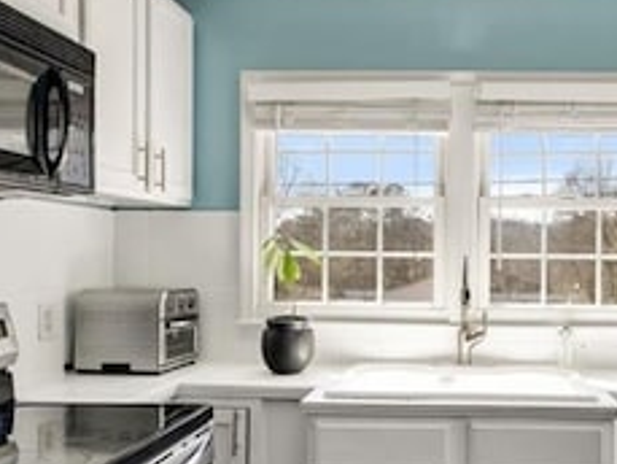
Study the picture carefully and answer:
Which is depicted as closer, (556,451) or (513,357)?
(556,451)

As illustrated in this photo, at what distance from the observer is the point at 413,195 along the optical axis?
322 cm

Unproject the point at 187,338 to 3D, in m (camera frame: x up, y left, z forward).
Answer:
(-0.39, 0.41, 3.09)

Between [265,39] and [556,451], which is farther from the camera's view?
[265,39]

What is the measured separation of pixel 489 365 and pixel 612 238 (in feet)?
2.30

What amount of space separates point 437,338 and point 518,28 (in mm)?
1222

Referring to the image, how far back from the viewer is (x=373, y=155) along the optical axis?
327 cm

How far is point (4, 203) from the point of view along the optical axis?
8.60ft

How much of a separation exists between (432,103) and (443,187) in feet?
1.06

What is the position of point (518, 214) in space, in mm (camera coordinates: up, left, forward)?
(68, -834, 3144)

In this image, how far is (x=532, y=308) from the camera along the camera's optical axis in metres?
3.06

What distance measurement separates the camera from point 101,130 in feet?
8.47

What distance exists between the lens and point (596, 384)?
2594mm

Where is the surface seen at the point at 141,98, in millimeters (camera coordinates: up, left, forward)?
(434, 523, 2856)

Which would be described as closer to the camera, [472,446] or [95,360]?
[472,446]

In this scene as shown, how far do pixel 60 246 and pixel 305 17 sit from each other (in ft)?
4.02

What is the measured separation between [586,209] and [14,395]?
206 centimetres

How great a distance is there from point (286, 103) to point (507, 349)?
1264mm

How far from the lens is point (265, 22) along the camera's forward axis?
3262 mm

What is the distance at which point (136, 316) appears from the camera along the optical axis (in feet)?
9.57

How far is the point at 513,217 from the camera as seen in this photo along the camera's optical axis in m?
3.15
